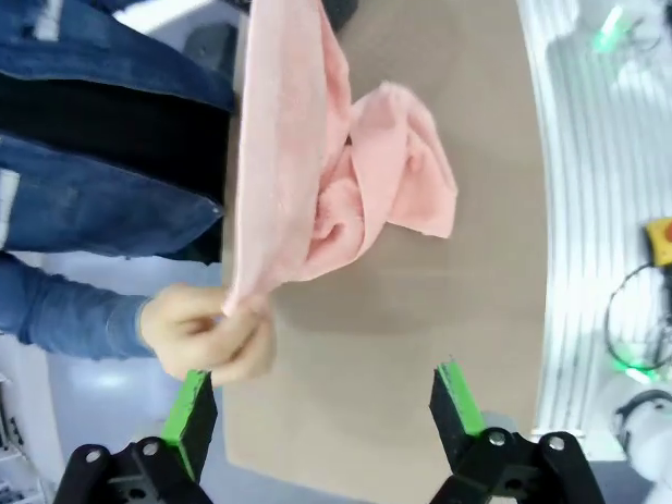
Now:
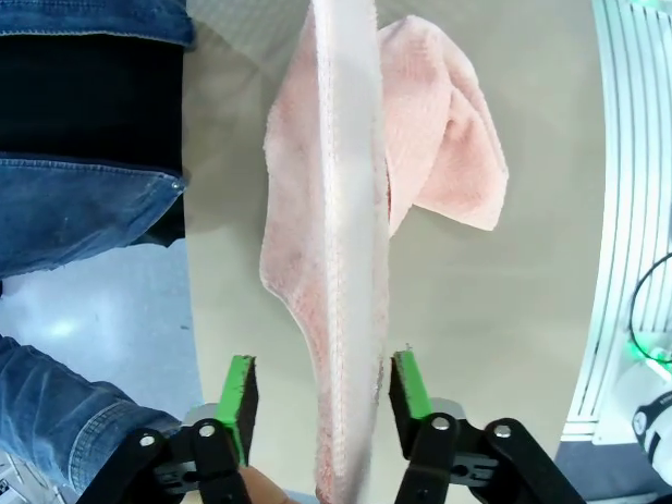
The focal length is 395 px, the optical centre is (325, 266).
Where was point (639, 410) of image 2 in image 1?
[617, 413]
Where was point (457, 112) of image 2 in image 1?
[413, 148]
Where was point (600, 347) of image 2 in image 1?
[579, 361]
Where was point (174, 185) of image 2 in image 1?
[215, 210]
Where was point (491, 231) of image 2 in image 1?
[447, 238]
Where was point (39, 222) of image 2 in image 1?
[115, 213]
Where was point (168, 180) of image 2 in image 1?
[210, 205]
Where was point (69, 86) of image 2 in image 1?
[145, 127]
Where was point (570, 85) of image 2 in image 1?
[509, 121]
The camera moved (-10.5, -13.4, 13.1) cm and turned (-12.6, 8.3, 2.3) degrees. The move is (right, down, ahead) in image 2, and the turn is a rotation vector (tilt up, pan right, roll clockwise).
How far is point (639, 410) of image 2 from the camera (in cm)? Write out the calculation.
Match in image 1: (617, 413)
Lens distortion: too large to triangulate
Depth by eye ≈ 47.2 cm
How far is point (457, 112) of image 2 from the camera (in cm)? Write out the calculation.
Match in image 1: (413, 148)
Lens distortion: too large to triangulate
Depth by eye ≈ 40.3 cm
